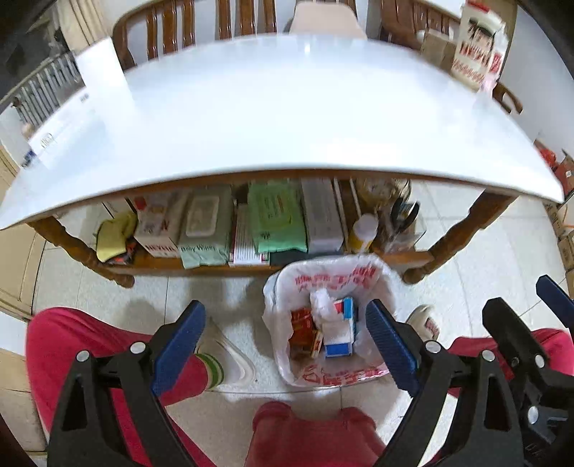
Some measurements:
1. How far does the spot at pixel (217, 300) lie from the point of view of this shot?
58.8 cm
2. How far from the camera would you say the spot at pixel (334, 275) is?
42.2 cm
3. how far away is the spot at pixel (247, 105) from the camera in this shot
14.4 cm
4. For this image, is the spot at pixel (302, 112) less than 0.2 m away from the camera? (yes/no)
yes
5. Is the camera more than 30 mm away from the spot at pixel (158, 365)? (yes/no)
yes
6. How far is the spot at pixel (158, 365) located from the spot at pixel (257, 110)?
16.3 cm
